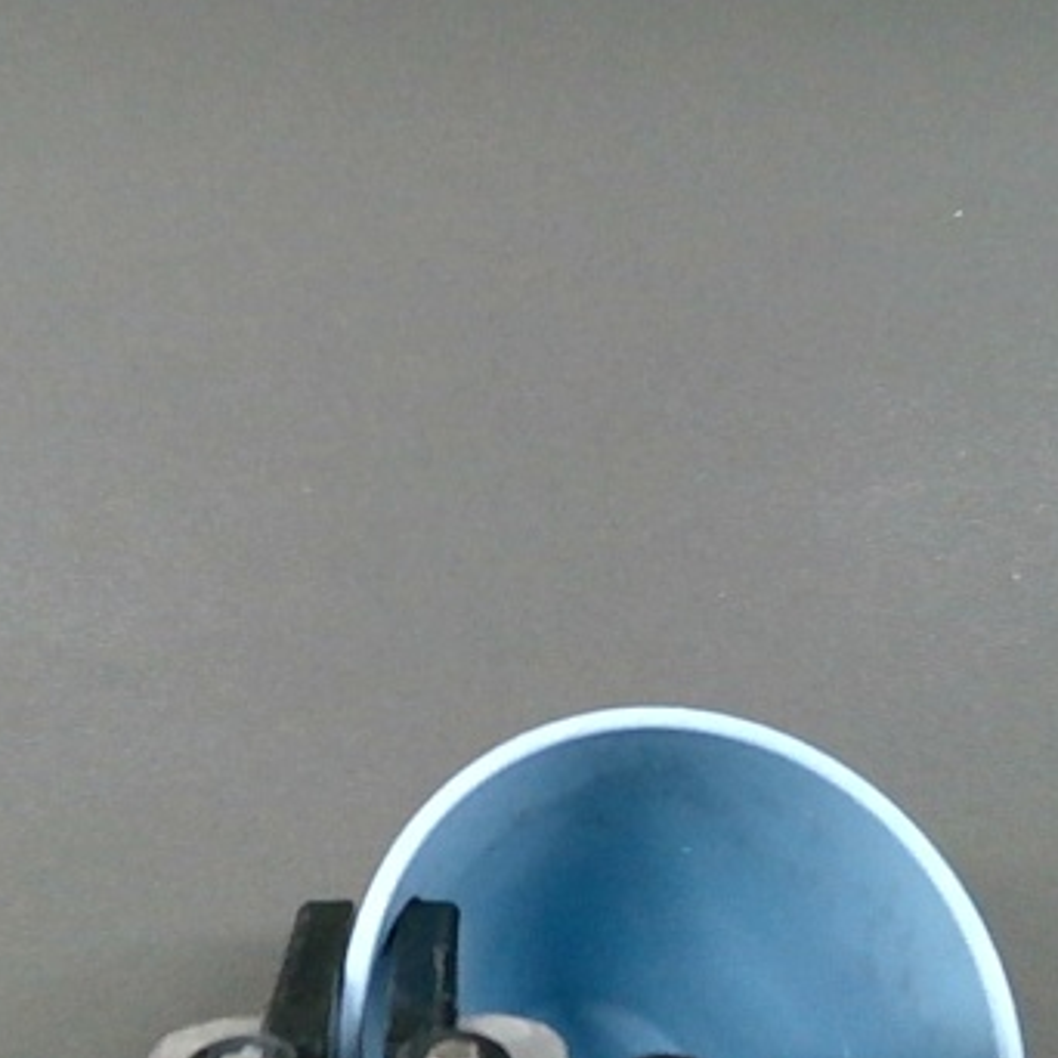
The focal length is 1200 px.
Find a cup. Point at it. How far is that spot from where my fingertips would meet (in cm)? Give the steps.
Where the fingertips would meet: pixel (379, 1026), depth ≈ 16.4 cm
Cup: pixel (675, 883), depth ≈ 18.9 cm
Forward = object depth - fingertip depth = 18.9 - 16.4 = 2.5 cm
Right of the fingertips ≈ 4.5 cm
Down from the fingertips ≈ -1.3 cm
Straight-line distance = √(forward² + right² + down²) = √(2.5² + 4.5² + (-1.3)²) = 5.3 cm
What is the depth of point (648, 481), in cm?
26.6
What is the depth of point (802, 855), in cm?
17.0
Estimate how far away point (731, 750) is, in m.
0.164
